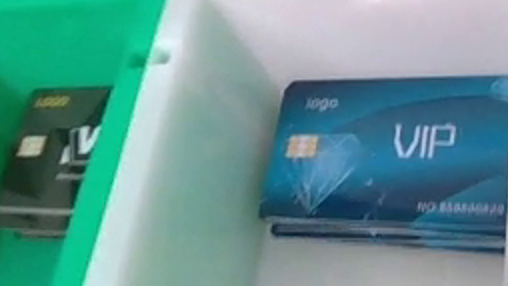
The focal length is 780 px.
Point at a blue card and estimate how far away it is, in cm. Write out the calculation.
Location: (393, 159)
Edges: (381, 241), (393, 78)
Size in the image = √((393 − 381)² + (241 − 78)²) = 163 px
True size ≈ 5.7 cm
Depth = focal length × true size ÷ size in the image = 780 × 5.7 ÷ 163 = 27.3 cm
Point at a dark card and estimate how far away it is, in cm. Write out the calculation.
Location: (53, 159)
Edges: (25, 234), (71, 89)
Size in the image = √((71 − 25)² + (234 − 89)²) = 152 px
True size ≈ 6.1 cm
Depth = focal length × true size ÷ size in the image = 780 × 6.1 ÷ 152 = 31.3 cm
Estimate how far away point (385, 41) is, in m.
0.254
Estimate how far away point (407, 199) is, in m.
0.251
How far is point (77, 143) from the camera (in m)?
0.307
